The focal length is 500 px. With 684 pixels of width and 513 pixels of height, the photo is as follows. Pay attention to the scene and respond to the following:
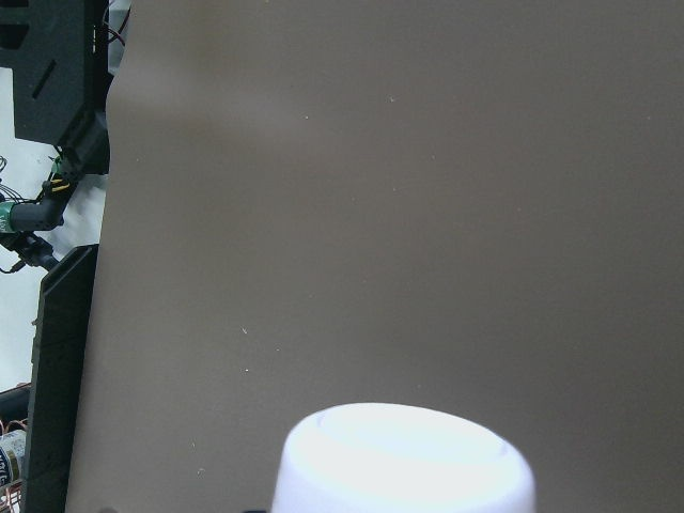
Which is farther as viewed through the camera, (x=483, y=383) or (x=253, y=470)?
(x=253, y=470)

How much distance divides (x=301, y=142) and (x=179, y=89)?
0.446ft

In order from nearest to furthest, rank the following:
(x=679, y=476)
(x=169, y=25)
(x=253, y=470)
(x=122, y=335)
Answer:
(x=679, y=476) < (x=169, y=25) < (x=253, y=470) < (x=122, y=335)

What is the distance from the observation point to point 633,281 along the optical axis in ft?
0.939

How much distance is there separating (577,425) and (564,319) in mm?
69

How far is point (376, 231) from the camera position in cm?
36.1

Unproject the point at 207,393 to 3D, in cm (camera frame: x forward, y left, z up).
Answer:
(47.2, 12.8, -12.8)

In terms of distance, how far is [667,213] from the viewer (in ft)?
0.896

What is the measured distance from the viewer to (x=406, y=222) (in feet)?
1.143

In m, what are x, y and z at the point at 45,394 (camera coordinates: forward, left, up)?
(0.543, 0.325, -0.149)

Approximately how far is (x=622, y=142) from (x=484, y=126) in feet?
0.257

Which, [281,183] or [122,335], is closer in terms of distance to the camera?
[281,183]

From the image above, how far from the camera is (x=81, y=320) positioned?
1.780ft

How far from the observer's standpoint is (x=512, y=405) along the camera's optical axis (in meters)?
0.331

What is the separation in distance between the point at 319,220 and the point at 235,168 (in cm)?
9.1

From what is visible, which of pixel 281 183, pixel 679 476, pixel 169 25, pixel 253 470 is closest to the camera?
pixel 679 476

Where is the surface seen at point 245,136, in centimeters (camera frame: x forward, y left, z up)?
(40.5, 7.9, 10.0)

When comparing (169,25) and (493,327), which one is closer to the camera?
(493,327)

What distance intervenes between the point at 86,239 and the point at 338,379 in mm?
466

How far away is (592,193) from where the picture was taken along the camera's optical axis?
0.949 feet

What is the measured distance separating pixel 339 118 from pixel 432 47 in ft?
0.263

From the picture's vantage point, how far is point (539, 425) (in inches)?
12.78

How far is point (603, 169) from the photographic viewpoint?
0.935 ft
